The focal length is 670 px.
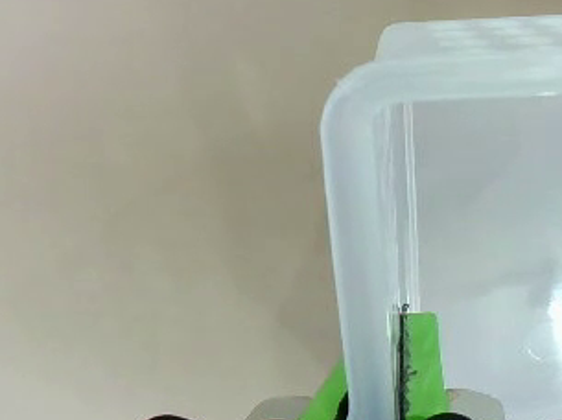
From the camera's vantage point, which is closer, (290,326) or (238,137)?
(238,137)

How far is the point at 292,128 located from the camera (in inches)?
8.03

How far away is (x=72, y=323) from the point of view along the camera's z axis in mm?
269

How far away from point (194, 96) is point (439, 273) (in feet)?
0.31

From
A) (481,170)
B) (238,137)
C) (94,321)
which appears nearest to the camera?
(481,170)

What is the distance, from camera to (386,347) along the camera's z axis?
4.28 inches

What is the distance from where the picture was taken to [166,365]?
26.7 cm

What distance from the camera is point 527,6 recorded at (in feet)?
0.55

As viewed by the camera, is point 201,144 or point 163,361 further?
point 163,361

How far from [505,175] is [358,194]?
0.10 metres

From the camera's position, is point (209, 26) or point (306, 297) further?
point (306, 297)

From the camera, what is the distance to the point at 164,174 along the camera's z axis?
0.733 ft

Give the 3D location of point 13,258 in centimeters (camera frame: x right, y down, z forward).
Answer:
(-11.0, 2.1, 26.1)

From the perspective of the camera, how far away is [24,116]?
0.23m

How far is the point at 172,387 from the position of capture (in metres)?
0.27

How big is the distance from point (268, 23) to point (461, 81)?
0.11m

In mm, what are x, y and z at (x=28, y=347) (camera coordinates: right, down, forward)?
(-115, 62, 285)

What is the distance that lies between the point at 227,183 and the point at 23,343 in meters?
0.14

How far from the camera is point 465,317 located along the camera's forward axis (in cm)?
21.3

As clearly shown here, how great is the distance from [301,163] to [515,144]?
2.61 inches

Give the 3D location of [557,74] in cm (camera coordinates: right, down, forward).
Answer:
(3.8, -1.8, 8.4)

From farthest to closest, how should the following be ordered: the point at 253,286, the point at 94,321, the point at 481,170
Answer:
the point at 94,321, the point at 253,286, the point at 481,170

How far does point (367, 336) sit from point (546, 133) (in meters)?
0.10
